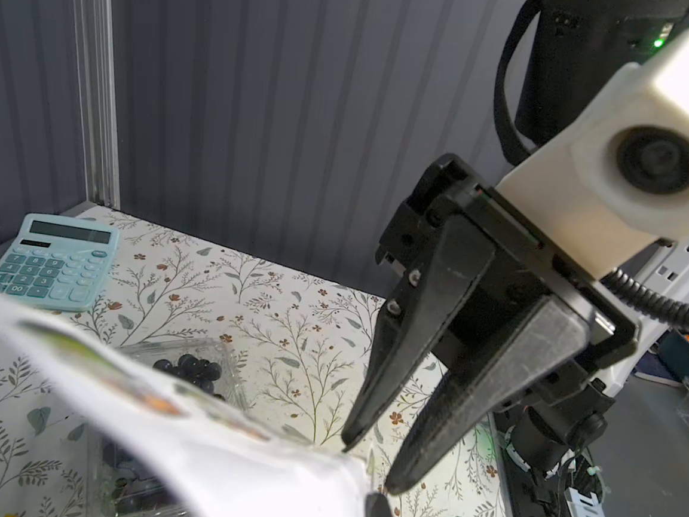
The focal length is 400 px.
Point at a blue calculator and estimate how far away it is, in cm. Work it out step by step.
Location: (53, 267)
Endpoints: (10, 246), (106, 278)
Size in pixels = sqrt((106 - 10)^2 + (278 - 246)^2) = 101 px
Real size: about 12.7 cm
Depth = focal length * real size / size in pixels = 400 * 12.7 / 101 = 50.3 cm
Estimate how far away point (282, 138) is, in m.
0.687
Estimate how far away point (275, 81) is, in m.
0.644
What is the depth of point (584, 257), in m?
0.156
